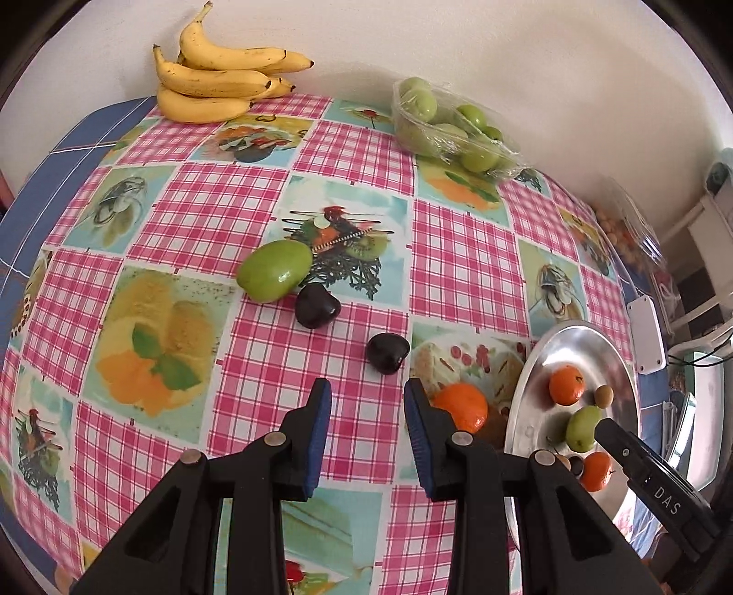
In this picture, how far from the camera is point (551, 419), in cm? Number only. 20.3
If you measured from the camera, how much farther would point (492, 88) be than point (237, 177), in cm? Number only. 5.2
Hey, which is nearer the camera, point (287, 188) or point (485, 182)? point (287, 188)
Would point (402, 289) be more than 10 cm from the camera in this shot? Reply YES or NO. YES
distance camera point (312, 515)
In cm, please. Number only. 14.3
